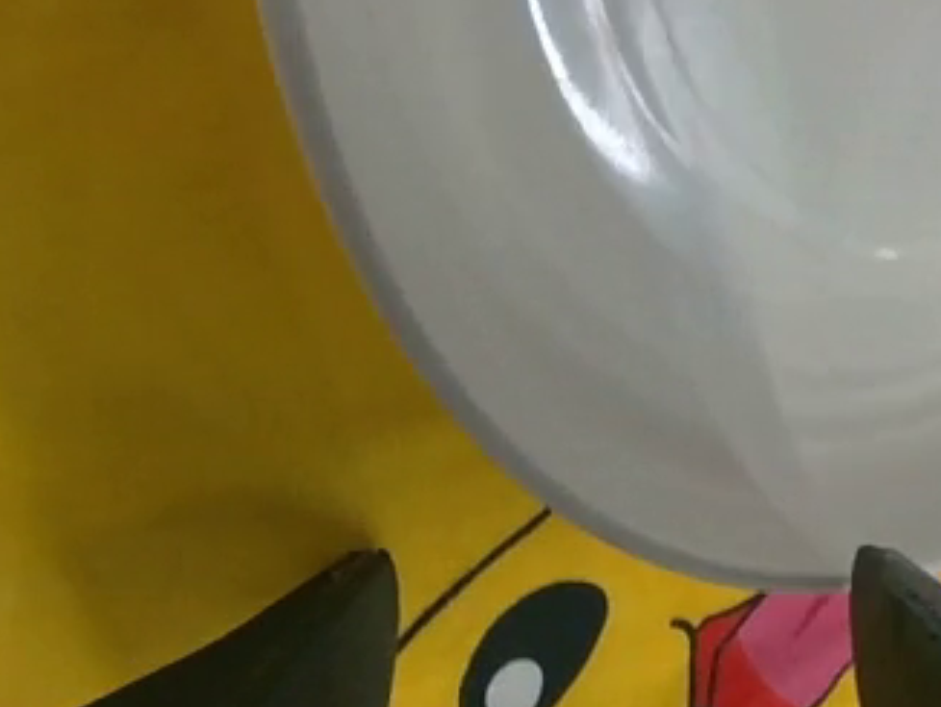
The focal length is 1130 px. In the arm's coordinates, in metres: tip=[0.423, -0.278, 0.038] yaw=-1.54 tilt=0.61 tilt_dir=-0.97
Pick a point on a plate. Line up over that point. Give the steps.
Plate: at (832, 142)
Going straight down, the gripper lands at: (564, 518)
Gap right in the picture ≈ 0.038 m
Gap up in the picture ≈ 0.050 m
Picture right, in the arm's axes = (cos(yaw), sin(yaw)) = (cos(-1.54), sin(-1.54)) = (0.031, -1.000)
Picture up, in the arm's axes = (-sin(yaw), cos(yaw)) = (1.000, 0.031)
Move = gap right * picture right + gap up * picture up = 0.038 * (0.031, -1.000) + 0.050 * (1.000, 0.031) = (0.051, -0.036) m
Target = tip + move = (0.423, -0.278) + (0.051, -0.036) = (0.474, -0.314) m
Distance to move = sqrt(0.051^2 + (-0.036)^2) = 0.062 m
Lined up to begin with (within 0.02 m)? 0.062 >= 0.02, so no
